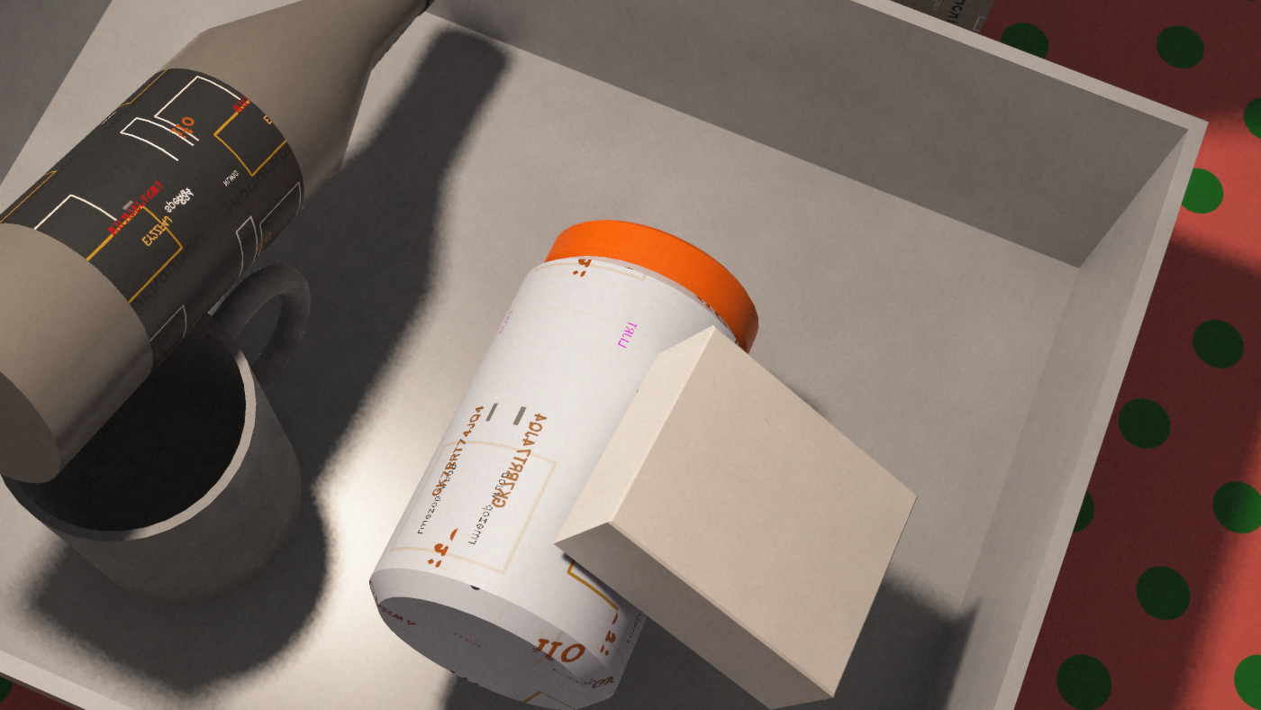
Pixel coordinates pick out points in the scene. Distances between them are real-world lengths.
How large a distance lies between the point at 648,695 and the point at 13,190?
30.4cm

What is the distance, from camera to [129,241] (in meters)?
0.457

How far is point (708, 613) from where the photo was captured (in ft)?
1.506

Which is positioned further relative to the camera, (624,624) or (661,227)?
(661,227)

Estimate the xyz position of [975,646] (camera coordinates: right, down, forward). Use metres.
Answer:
(0.111, 0.093, 0.536)

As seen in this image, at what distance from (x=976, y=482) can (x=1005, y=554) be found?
2.59 inches

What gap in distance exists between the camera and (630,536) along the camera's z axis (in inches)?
17.54

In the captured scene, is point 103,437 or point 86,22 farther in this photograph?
point 86,22

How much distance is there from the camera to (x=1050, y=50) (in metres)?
0.677

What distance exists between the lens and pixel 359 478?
0.603 m

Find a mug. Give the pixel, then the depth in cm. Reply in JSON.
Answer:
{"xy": [186, 459], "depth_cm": 59.8}

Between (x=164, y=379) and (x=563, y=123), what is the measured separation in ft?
0.595

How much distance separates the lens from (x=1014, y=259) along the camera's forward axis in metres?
0.642

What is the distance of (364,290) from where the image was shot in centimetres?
62.6

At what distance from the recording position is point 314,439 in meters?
0.607

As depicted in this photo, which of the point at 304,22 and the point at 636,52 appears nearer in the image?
the point at 304,22

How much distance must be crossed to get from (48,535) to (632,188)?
249 millimetres

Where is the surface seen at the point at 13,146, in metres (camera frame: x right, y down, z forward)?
(-0.233, -0.079, 0.631)
